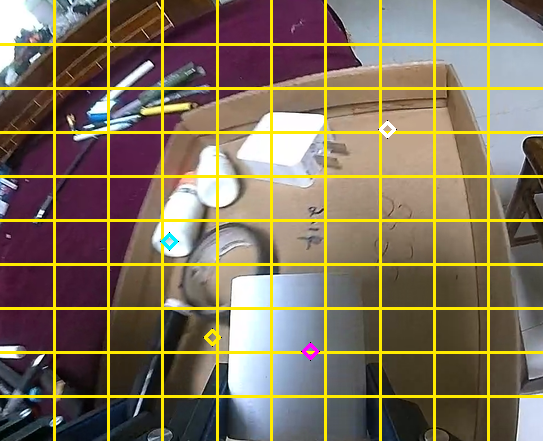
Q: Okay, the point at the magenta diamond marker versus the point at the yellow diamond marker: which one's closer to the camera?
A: The point at the magenta diamond marker
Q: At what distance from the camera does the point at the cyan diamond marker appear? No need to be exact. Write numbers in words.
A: Twenty-one centimetres
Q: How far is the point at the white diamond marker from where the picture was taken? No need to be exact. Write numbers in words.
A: Twenty-one centimetres
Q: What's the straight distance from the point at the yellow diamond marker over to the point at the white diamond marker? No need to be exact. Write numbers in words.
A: Seventeen centimetres
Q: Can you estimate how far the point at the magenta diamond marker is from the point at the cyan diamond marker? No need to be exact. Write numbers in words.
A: Fourteen centimetres
